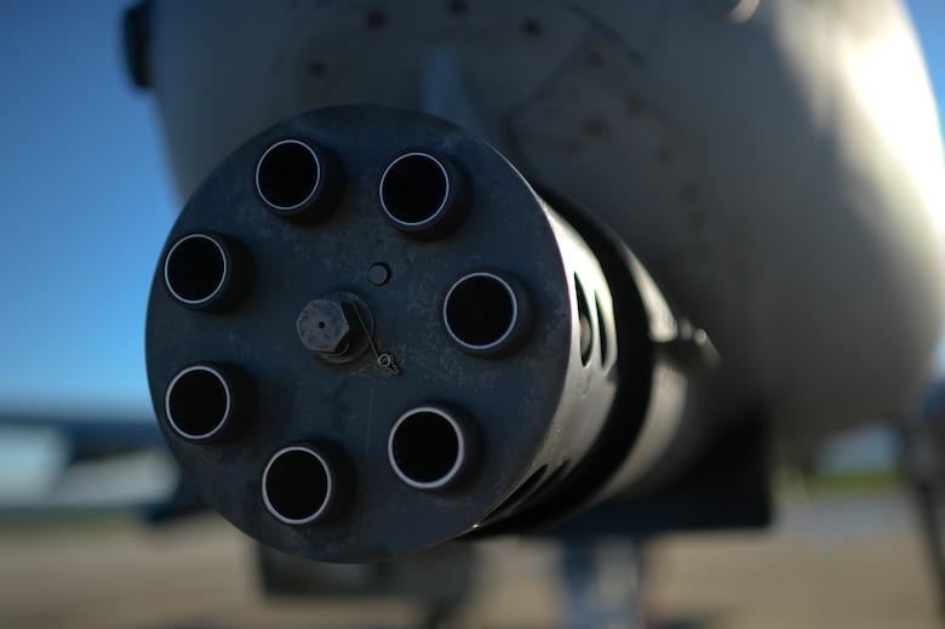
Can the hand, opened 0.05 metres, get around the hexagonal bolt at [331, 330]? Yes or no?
Yes
